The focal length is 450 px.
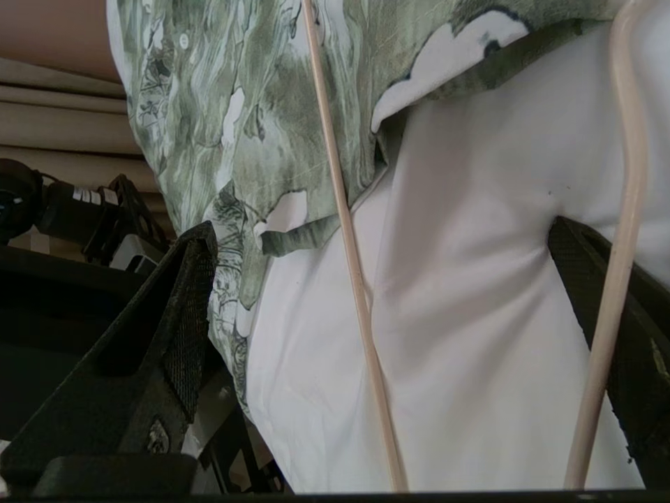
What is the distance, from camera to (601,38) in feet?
0.283

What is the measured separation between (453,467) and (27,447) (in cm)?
10.5

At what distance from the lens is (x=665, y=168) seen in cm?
7.9

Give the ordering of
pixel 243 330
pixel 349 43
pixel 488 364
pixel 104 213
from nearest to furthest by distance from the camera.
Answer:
pixel 488 364, pixel 349 43, pixel 243 330, pixel 104 213

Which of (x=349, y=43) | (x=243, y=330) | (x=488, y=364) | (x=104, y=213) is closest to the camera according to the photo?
(x=488, y=364)

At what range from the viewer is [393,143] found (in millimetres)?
138

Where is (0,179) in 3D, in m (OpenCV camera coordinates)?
(-0.453, -0.098, 0.626)

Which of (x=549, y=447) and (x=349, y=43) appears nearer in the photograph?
(x=549, y=447)

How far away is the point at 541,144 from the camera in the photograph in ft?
0.331

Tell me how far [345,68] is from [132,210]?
1.922 ft

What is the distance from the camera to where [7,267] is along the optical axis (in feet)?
1.352

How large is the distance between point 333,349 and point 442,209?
0.082 m

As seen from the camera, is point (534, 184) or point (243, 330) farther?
point (243, 330)

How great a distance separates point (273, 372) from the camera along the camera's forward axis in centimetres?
24.1

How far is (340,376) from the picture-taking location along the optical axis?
0.180m

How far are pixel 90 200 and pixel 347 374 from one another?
2.130 feet

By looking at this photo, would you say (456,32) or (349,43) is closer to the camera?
(456,32)

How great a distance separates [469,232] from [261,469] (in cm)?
33.5

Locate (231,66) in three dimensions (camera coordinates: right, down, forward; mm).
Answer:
(-64, -114, 280)

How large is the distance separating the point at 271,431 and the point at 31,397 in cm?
23.5

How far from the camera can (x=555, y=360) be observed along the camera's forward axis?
0.328ft

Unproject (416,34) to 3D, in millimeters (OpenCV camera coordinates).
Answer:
(19, -51, 106)

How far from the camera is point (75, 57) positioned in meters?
1.210
